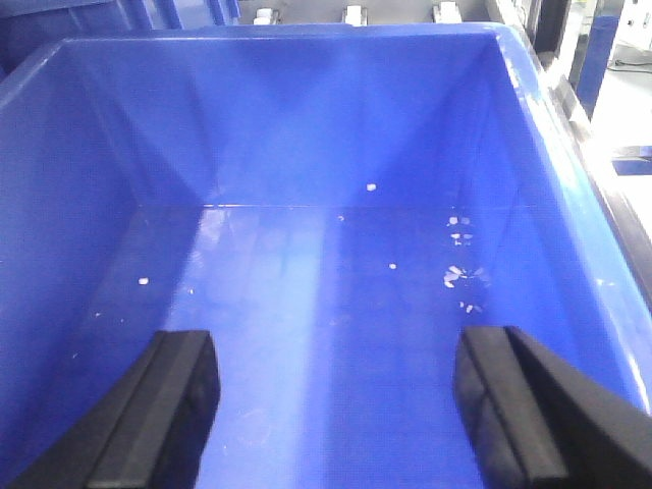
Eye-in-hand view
Measured point to point, pixel (x=36, y=467) and the floor at (x=307, y=295) are 0.349m apart.
In this image, the depth of the floor at (x=307, y=295) is roughly 0.420m.
Along the camera's viewing axis, pixel (x=553, y=445) is 0.078m out.
From where the picture was taken, pixel (x=586, y=66) is about 0.766m away.
